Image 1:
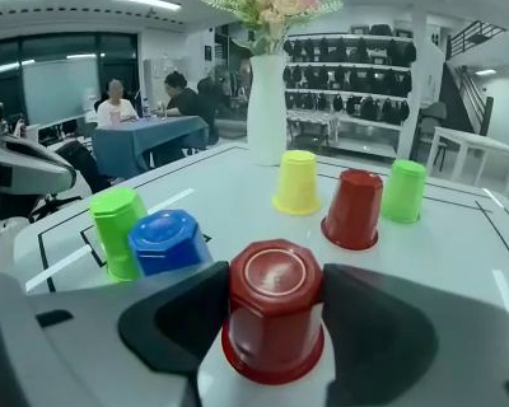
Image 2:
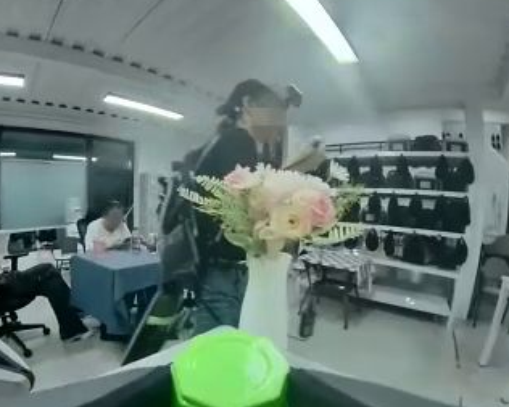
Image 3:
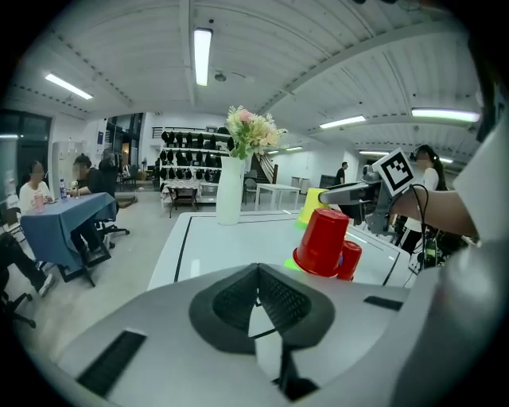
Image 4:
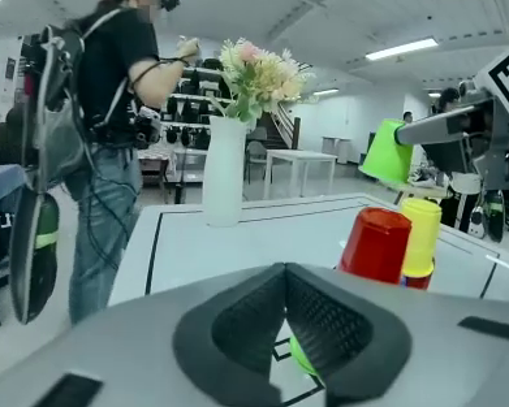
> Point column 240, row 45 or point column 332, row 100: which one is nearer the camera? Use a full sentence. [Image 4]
Measured from the camera, the closer of point column 240, row 45 and point column 332, row 100 is point column 240, row 45.
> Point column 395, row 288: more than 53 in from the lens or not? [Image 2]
yep
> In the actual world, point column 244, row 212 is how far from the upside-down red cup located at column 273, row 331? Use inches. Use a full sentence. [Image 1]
The vector from point column 244, row 212 to the upside-down red cup located at column 273, row 331 has a length of 7.9 in.
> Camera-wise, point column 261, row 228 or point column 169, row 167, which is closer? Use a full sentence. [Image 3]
The nearer to the camera, of point column 261, row 228 and point column 169, row 167, is point column 261, row 228.
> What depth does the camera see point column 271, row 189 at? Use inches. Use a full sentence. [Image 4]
From where the picture was taken, point column 271, row 189 is about 134.0 in away.
